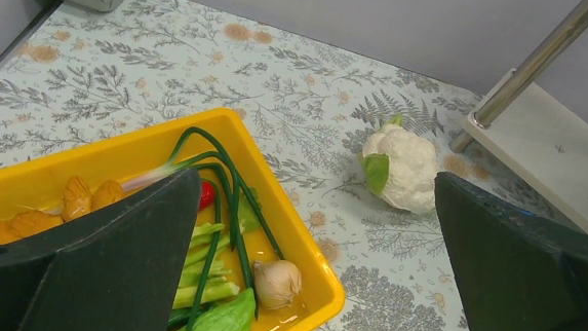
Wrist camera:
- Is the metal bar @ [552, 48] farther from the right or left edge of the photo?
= left
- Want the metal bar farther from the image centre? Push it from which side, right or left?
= left
